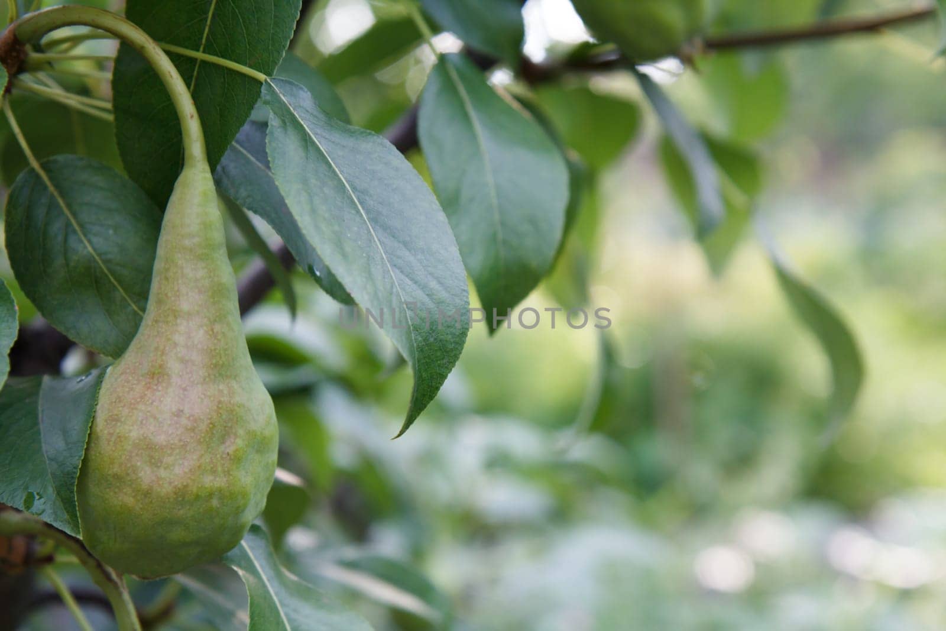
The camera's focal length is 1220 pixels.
The length of the hanging pear located at column 179, row 411 is what in centimeters? Roughly is fine. Just the number.
=> 10
Confirm or deny: the hanging pear located at column 179, row 411 is wider than 10 centimeters. (Y/N)
=> N
